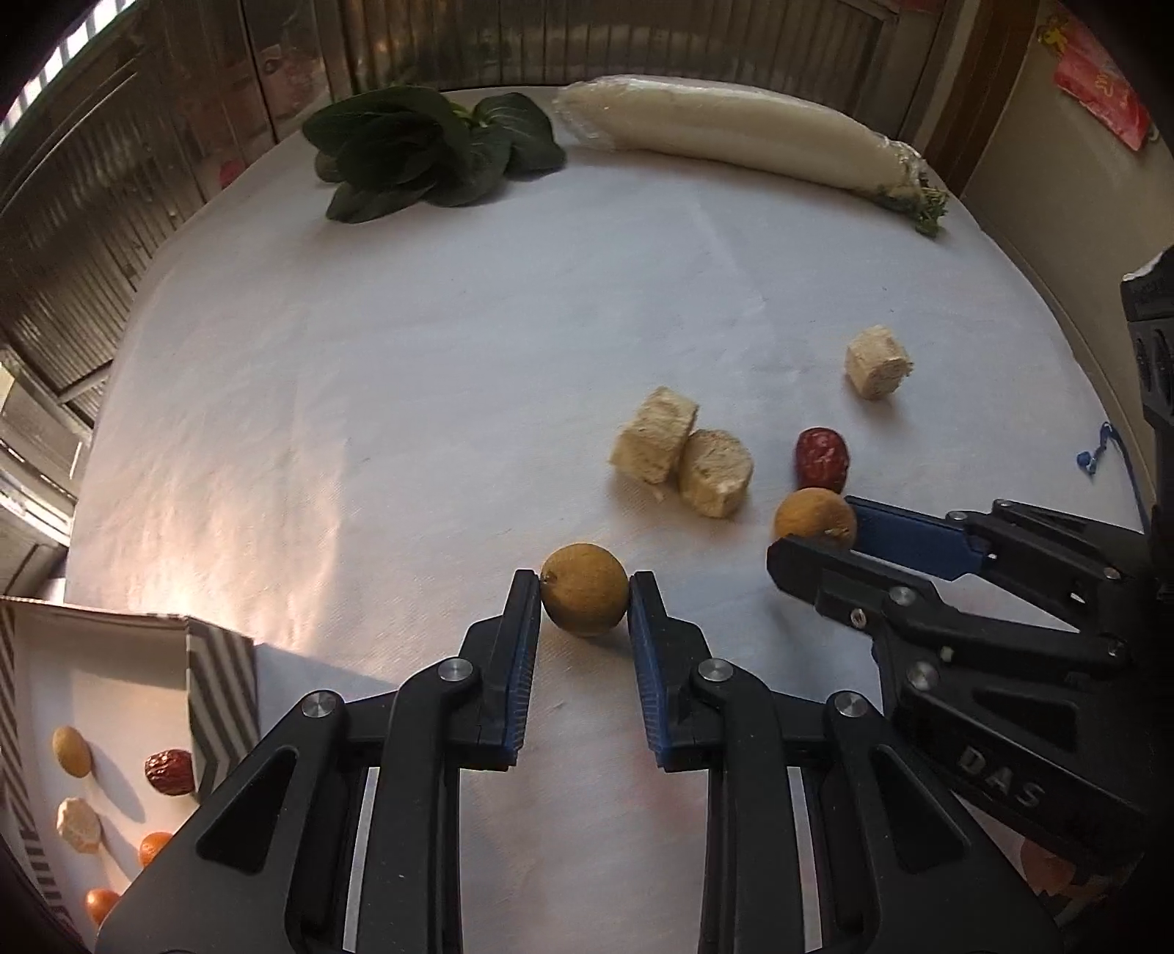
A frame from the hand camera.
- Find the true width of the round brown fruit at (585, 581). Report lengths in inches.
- 0.9in
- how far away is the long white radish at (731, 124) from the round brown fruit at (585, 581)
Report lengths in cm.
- 31.3cm
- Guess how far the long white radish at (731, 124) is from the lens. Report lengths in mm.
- 228mm
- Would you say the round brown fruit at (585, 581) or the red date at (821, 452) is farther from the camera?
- the red date
